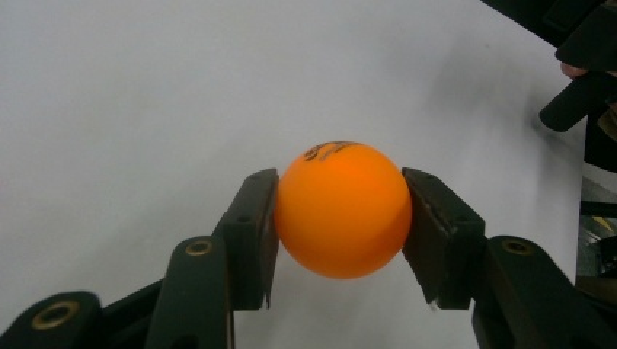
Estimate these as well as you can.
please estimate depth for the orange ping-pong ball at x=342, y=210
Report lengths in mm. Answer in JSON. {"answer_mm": 71}
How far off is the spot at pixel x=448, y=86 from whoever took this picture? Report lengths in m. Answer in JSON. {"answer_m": 0.260}
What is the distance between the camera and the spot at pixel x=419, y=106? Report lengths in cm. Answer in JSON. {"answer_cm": 23.4}
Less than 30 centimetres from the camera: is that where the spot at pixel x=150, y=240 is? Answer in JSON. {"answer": true}
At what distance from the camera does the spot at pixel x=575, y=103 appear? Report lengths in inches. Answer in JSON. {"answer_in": 9.4}
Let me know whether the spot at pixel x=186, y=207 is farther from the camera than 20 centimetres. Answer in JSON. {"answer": false}
